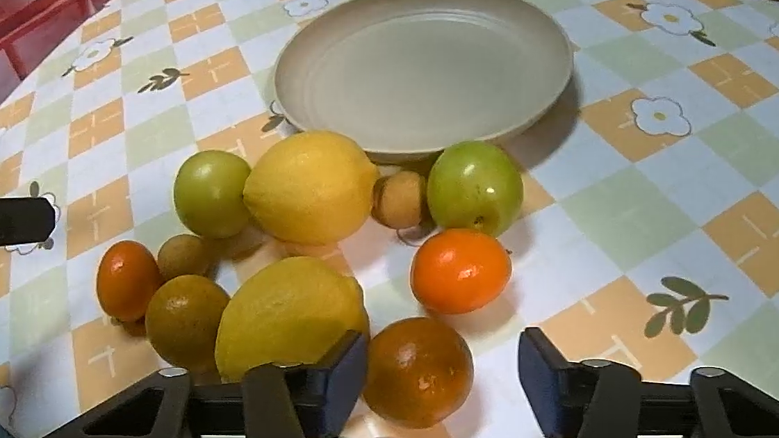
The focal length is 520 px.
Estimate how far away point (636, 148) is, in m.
0.299
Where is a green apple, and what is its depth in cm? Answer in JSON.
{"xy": [209, 182], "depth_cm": 24.7}
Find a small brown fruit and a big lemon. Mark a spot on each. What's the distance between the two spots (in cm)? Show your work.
Small brown fruit: at (398, 195), depth ~ 25.6 cm
Big lemon: at (310, 192), depth ~ 23.4 cm
Offset in the image plane ~ 3.9 cm
Depth offset = 25.6 - 23.4 = 2.2 cm
Straight-line distance = sqrt(offset in the image plane**2 + depth offset**2) = sqrt(3.9**2 + 2.2**2) = 4.5 cm
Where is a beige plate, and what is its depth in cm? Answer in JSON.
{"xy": [422, 69], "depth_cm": 35.2}
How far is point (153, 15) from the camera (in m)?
0.471
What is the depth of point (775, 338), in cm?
21.2
